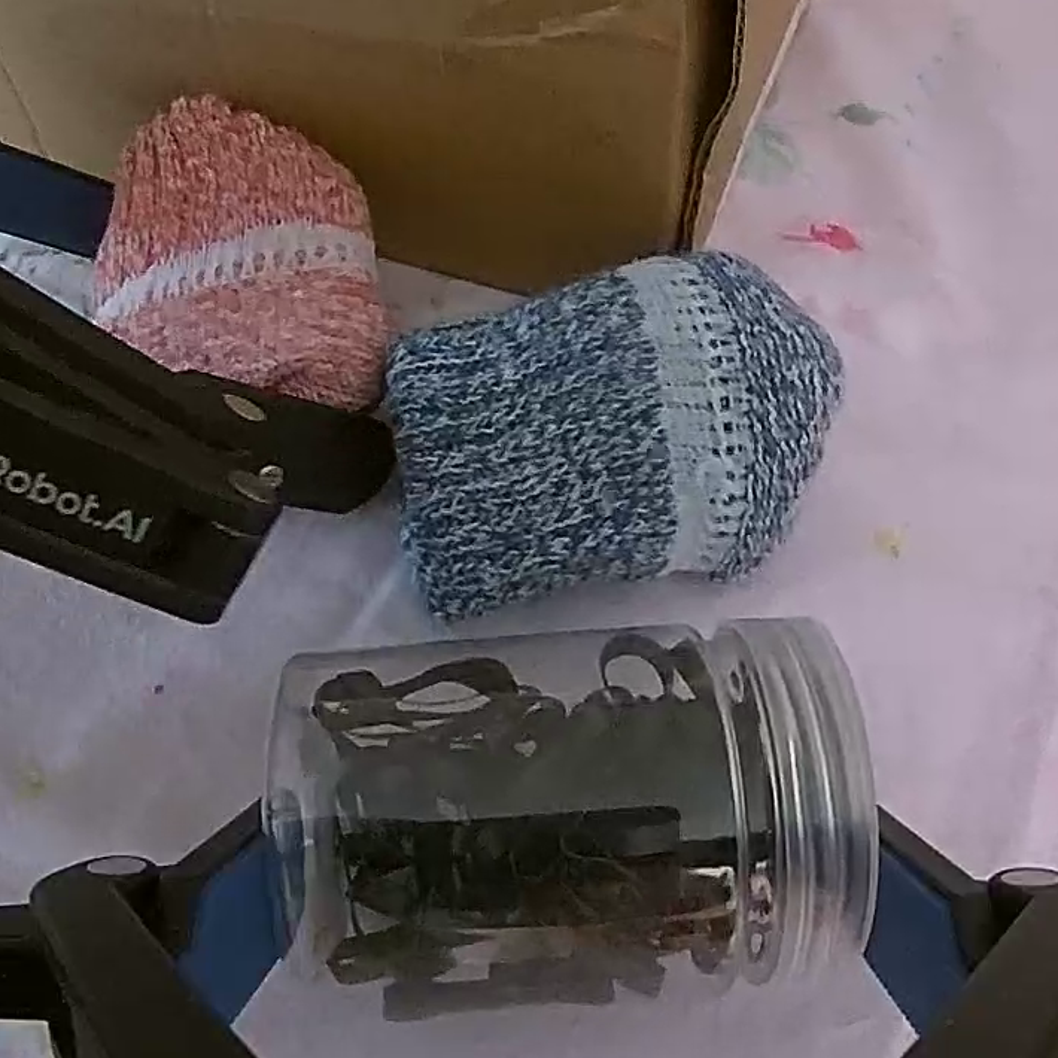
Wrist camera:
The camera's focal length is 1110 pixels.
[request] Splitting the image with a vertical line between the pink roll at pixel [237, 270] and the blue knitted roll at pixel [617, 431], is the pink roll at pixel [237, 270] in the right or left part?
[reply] left
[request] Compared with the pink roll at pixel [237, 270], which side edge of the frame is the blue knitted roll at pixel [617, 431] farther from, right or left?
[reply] left
